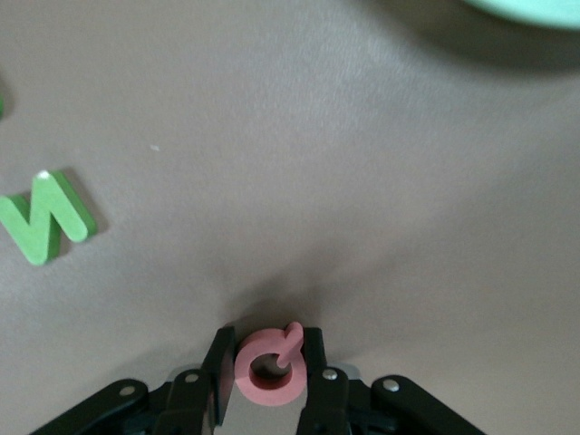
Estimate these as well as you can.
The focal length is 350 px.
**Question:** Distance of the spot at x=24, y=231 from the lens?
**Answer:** 0.143m.

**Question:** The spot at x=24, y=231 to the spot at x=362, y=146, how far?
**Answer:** 0.144m.

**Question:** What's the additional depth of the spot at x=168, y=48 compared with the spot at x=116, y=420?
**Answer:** 0.042m.

